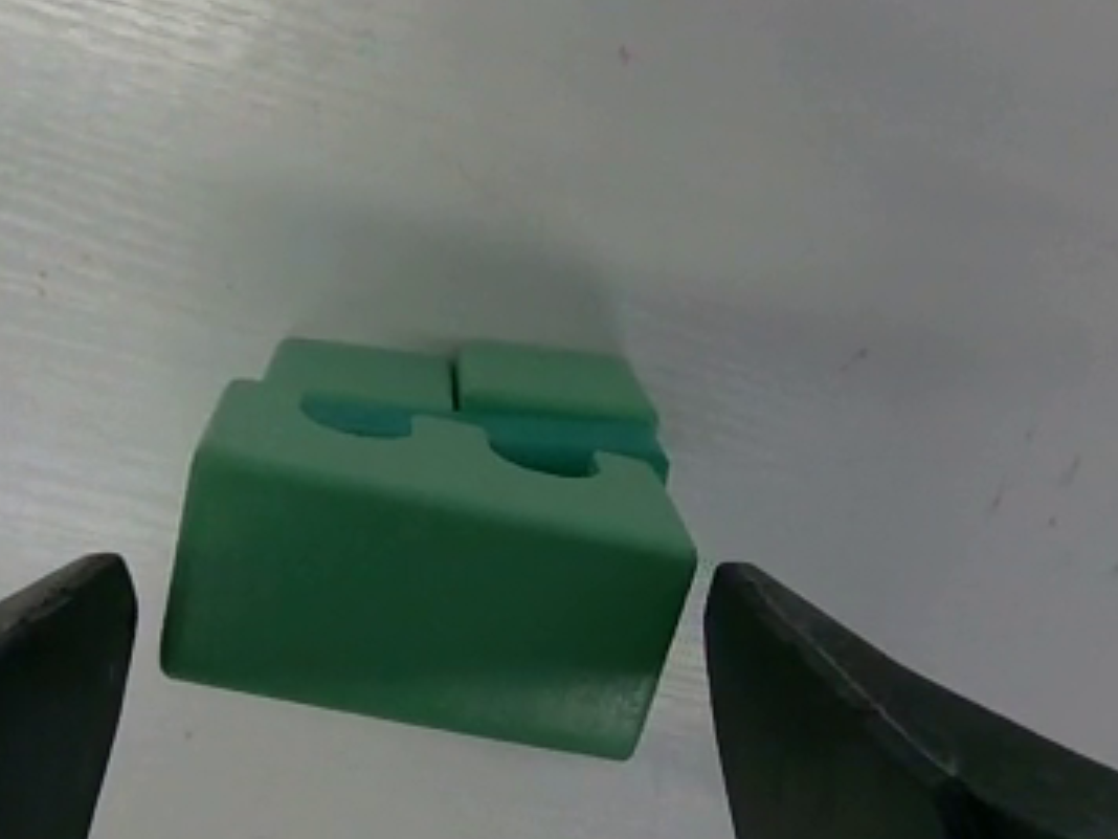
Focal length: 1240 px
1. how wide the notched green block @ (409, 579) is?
roughly 4.0 cm
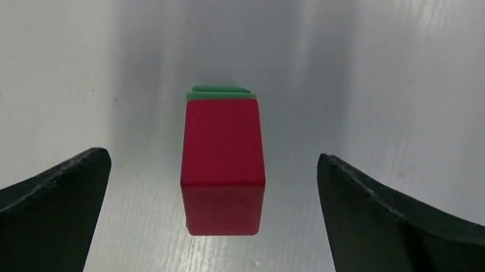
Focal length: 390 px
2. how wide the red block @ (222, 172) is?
roughly 3.1 cm
